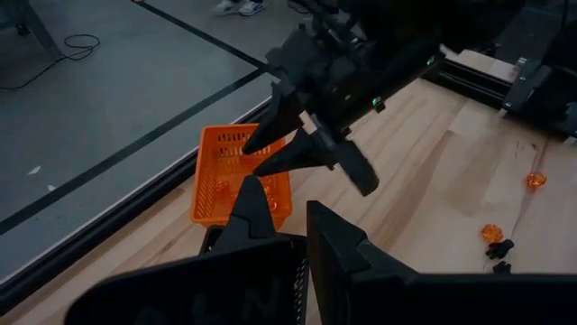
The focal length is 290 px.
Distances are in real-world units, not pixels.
Query: From the point at (179, 66), how far is the point at (146, 81)? Reply in plain English.
Result: A straight line from the point at (179, 66) to the point at (146, 81) would be 0.27 meters long.
Query: How far is the point at (273, 41) away from the point at (40, 60)? Reply in plain English.
Result: Going straight from the point at (273, 41) to the point at (40, 60) covers 1.77 meters.
Query: Say the depth of the point at (40, 60). Reply in plain English.
Result: The point at (40, 60) lies at roughly 2.16 meters from the camera.
Query: From this vantage point, how far off is the point at (132, 263)? Reply in plain English.
Result: The distance from the camera to the point at (132, 263) comes out to 0.35 meters.
